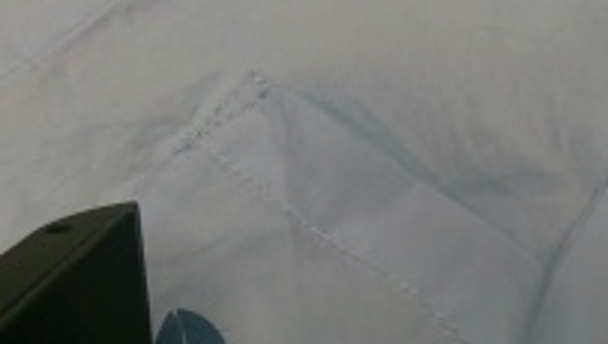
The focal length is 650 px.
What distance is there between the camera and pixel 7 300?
0.215 ft

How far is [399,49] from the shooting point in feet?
0.359

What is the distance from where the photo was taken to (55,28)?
12.3 cm

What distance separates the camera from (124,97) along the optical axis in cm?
10.9

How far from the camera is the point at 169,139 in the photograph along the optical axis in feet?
0.337

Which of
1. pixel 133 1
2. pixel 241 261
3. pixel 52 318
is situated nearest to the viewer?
pixel 52 318

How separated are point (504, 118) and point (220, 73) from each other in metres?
0.047

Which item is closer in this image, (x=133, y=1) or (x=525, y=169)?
(x=525, y=169)

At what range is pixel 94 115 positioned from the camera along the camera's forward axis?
107mm

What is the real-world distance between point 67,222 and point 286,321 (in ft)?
0.098

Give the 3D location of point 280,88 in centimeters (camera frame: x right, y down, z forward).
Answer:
(-0.3, -1.3, 10.5)

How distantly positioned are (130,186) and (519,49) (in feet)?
0.218

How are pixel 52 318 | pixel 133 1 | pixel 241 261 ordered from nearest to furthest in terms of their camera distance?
pixel 52 318, pixel 241 261, pixel 133 1

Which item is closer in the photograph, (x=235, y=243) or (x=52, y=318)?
(x=52, y=318)

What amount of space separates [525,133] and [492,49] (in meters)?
0.020

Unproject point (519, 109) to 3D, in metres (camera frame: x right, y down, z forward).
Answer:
(0.034, -0.010, 0.098)

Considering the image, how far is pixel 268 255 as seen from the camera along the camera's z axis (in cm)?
9.2

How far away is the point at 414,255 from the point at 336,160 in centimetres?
1.9

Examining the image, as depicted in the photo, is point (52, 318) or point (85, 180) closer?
point (52, 318)

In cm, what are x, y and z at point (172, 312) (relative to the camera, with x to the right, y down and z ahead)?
(-1.7, 1.9, 9.0)

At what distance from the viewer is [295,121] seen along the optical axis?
0.333ft

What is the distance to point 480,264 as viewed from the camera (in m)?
0.089
